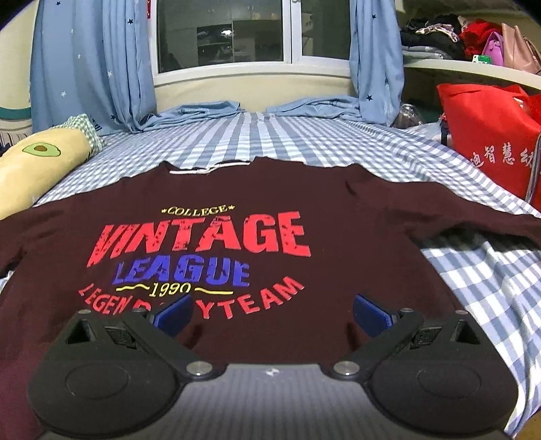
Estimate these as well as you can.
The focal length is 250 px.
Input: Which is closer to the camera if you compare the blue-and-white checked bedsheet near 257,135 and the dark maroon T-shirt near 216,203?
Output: dark maroon T-shirt
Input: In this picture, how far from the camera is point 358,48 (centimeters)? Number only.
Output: 96.6
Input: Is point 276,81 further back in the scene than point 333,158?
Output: yes
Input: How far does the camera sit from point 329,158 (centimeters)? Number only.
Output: 63.8
